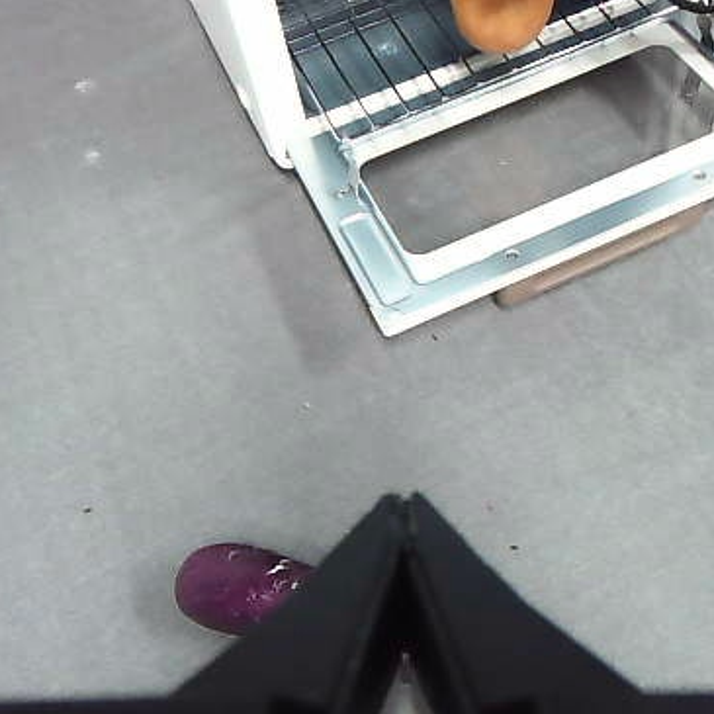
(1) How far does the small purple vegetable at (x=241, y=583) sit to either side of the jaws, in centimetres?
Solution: 7.7cm left
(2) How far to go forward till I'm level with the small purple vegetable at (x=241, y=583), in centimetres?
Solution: 25.0cm
